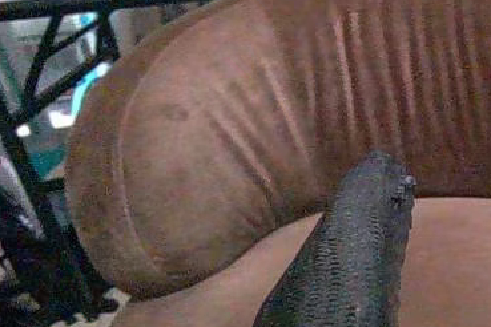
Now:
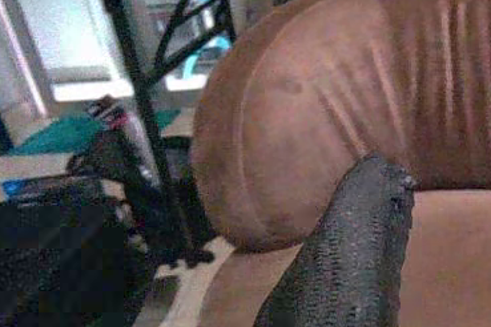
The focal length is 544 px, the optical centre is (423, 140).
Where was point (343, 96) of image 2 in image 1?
[237, 118]
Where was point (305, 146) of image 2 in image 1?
[198, 176]
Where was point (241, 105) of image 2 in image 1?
[120, 138]
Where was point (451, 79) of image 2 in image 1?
[351, 90]
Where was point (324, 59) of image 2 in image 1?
[211, 80]
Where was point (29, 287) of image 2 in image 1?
out of view
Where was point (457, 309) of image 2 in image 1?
out of view
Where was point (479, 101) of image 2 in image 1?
[381, 111]
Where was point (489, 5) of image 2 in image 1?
[381, 13]
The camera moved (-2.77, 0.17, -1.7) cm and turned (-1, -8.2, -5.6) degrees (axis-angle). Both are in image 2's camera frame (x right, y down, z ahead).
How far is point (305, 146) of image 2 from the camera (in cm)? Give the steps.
In image 1: (198, 176)
Lens distortion: small
Corrected for the turn = (198, 176) rotated by (1, 8.2, 5.6) degrees = (283, 148)
Shift in x = 283 - 305 = -22 px
Pixels from centre = 283 - 423 = -140 px
Depth = (focal length * move right - pixels from centre * move ahead) / shift = (544 * (-2.77) - (-140) * (-1.7)) / (-22) = (-1506.88 - 238) / (-22) = -1744.88 / (-22) = 79.3 cm
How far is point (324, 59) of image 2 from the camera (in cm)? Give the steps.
In image 1: (211, 80)
Lens distortion: small
Corrected for the turn = (211, 80) rotated by (1, 8.2, 5.6) degrees = (303, 57)
Shift in x = 303 - 324 = -21 px
Pixels from centre = 303 - 423 = -120 px
Depth = (focal length * move right - pixels from centre * move ahead) / shift = (544 * (-2.77) - (-120) * (-1.7)) / (-21) = (-1506.88 - 204) / (-21) = -1710.88 / (-21) = 81.5 cm
